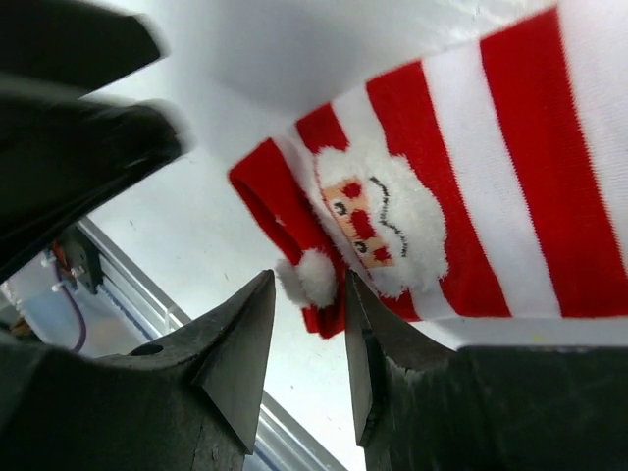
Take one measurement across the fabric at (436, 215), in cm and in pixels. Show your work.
True size ~ 8.3 cm
Edge pixels: (426, 58), (444, 317)
Size in pixels = sqrt((444 - 426)**2 + (317 - 58)**2) = 260 px
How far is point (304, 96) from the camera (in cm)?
13.9
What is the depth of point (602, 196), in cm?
9.0
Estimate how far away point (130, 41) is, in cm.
12.7
